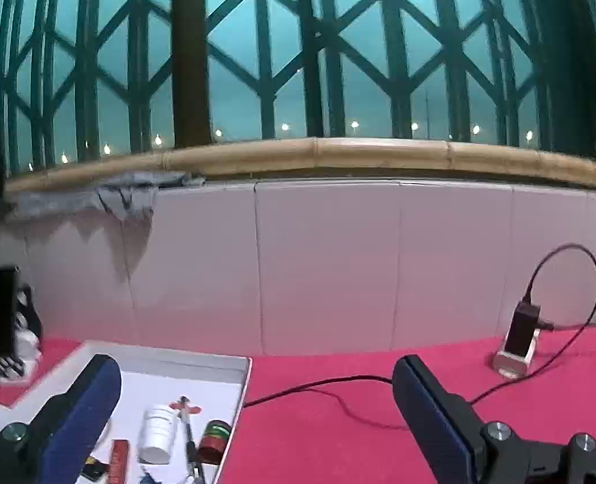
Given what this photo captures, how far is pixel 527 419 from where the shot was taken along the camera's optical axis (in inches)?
12.61

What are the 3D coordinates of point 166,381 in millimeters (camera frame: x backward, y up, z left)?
(-420, -187, 173)

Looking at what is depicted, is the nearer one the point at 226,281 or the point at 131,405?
the point at 131,405

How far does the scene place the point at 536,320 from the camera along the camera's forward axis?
1.263 ft

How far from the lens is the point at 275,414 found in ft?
1.236

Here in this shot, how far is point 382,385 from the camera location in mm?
426

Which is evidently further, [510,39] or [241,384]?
[510,39]

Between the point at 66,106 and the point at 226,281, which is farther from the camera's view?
the point at 66,106

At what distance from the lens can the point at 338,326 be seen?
0.500m

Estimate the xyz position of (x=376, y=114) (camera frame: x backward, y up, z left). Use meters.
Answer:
(-0.663, 0.254, -0.160)

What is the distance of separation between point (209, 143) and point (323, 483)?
0.503m

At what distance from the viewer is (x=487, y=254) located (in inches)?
19.16

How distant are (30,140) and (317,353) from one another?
78.4cm

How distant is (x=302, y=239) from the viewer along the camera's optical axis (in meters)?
0.472

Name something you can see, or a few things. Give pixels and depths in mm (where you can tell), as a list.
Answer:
- small red-green can (215,439): 292 mm
- tray (242,386)
- bottle (158,435): 286 mm
- tiled wall (374,266): 483 mm

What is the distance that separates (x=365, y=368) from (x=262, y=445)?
196mm

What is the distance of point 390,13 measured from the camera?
2.021ft

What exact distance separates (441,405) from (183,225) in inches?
17.04
